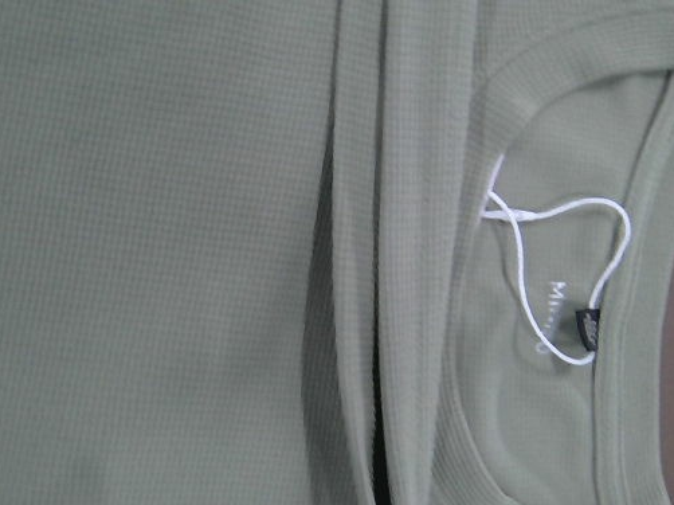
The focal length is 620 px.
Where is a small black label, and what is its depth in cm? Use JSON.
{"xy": [586, 316], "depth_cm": 20.5}
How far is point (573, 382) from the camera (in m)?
0.213
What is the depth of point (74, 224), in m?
0.182
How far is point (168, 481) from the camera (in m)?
0.194
